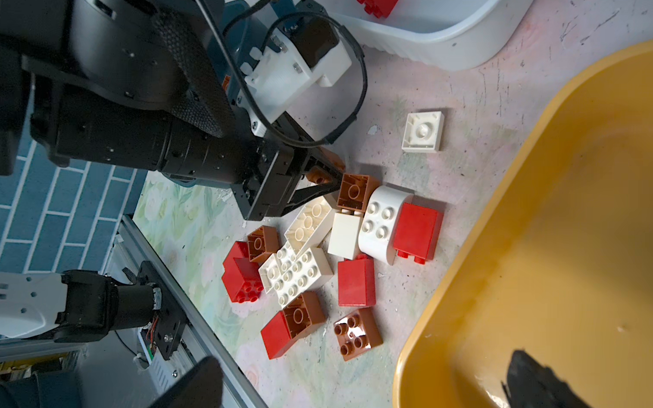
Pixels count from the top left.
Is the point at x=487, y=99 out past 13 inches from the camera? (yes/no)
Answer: No.
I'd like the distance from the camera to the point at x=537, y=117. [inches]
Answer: 7.8 inches.
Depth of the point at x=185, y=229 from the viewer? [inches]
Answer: 20.9 inches.
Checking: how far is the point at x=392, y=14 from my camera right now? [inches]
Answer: 11.9 inches.
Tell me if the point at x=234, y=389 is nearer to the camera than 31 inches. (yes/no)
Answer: Yes.
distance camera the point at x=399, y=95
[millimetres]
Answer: 284 millimetres.
